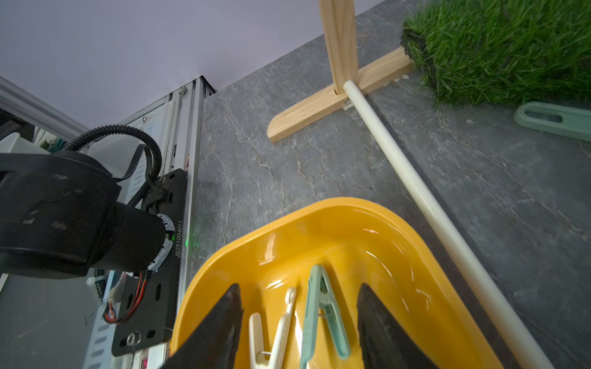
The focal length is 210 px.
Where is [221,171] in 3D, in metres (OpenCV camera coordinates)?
(-0.103, -0.010, 0.283)

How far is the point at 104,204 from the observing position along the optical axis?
183 mm

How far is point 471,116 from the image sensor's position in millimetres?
192

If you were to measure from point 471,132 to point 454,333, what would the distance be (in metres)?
0.16

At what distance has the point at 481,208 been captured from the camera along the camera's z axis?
15.9 centimetres

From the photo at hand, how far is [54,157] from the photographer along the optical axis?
0.17 m

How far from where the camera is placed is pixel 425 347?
5.16 inches

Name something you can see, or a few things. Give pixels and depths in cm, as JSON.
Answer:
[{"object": "yellow tray", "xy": [351, 208], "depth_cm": 13.2}, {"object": "mint clothespin", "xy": [311, 309], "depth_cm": 14.3}]

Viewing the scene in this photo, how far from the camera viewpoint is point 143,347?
7.89 inches

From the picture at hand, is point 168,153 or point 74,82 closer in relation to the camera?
point 168,153

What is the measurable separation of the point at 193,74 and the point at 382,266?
17.39 inches

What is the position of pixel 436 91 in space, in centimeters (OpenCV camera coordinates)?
(13.4, -8.0, 20.0)

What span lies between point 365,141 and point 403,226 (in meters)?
0.12

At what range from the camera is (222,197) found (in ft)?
0.86

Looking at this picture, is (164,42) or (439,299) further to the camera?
(164,42)

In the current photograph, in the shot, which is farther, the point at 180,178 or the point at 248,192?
the point at 180,178

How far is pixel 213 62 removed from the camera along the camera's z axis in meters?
0.39

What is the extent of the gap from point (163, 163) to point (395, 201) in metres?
0.34
